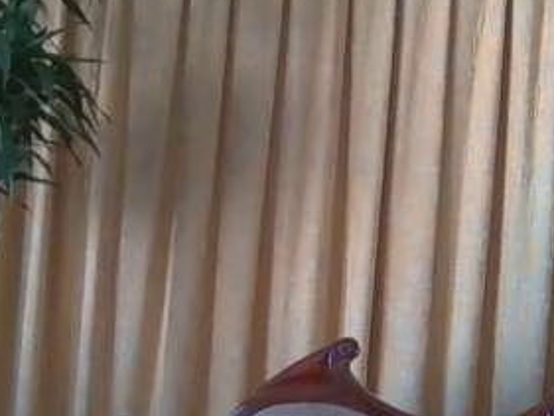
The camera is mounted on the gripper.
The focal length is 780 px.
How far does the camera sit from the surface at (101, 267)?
251.9 centimetres
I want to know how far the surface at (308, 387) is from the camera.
188.4 centimetres
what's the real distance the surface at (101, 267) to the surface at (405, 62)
117.4 centimetres
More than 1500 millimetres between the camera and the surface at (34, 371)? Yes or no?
Yes
